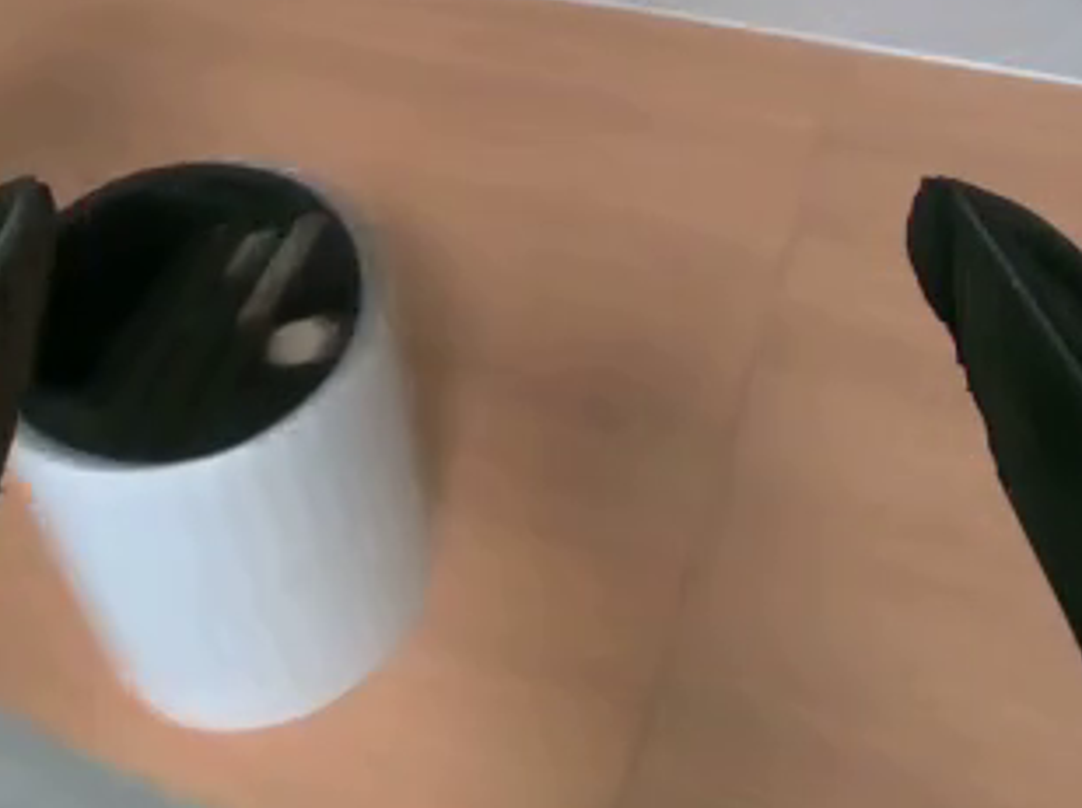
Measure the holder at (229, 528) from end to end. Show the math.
Physical span ≈ 24.4 cm
Endpoints: (164, 170), (265, 725)
Span in the image = √((265 - 164)² + (725 - 170)²) = 564 px
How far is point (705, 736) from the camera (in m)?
0.493
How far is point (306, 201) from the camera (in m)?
0.446
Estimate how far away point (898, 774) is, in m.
0.474
